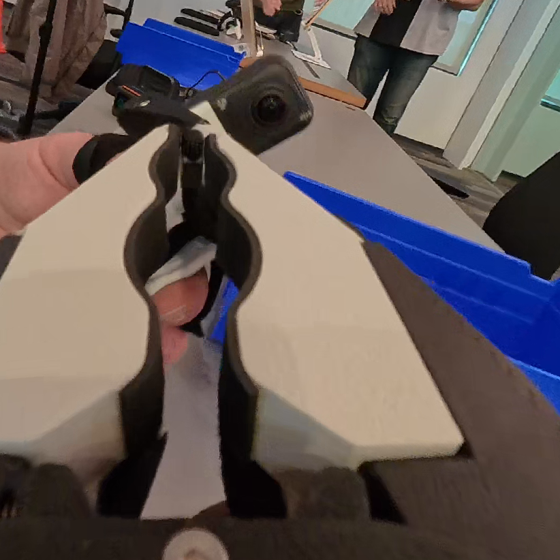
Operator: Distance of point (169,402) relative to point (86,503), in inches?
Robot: 12.4 inches
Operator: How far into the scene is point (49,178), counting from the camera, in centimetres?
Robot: 23.7 centimetres
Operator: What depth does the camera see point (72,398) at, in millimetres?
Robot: 68 millimetres
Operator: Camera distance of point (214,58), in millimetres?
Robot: 1198 millimetres
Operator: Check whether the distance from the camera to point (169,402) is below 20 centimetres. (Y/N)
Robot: N
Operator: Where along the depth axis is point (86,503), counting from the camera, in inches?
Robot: 2.4 inches
